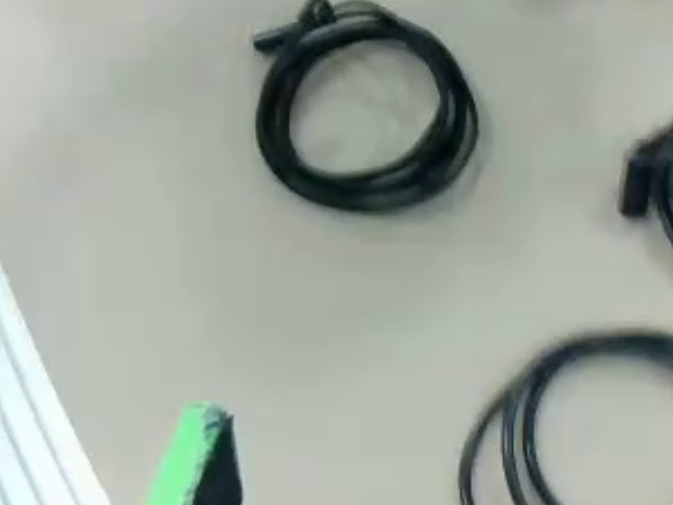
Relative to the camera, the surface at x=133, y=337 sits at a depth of 48 centimetres.
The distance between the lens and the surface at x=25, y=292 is 50 centimetres.
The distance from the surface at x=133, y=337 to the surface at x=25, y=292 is 8 centimetres.
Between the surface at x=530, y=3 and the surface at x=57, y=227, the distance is 35 centimetres.
